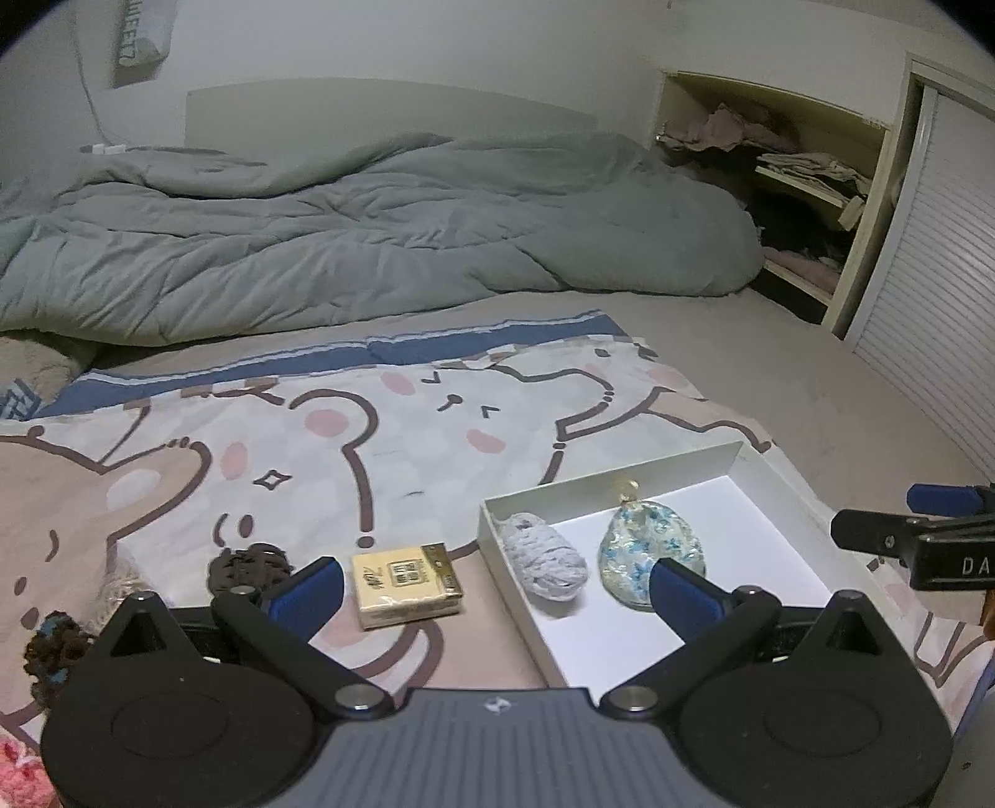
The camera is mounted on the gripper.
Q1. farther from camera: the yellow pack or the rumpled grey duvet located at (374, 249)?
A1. As for the yellow pack and the rumpled grey duvet, the farther away is the rumpled grey duvet.

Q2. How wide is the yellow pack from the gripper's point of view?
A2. A gripper closing on the yellow pack needs an opening of about 7.5 centimetres.

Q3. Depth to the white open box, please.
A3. The range from the camera to the white open box is 47.3 centimetres.

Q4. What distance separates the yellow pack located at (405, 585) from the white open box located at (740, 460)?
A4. A string stretched from the yellow pack to the white open box would measure 38.5 centimetres.

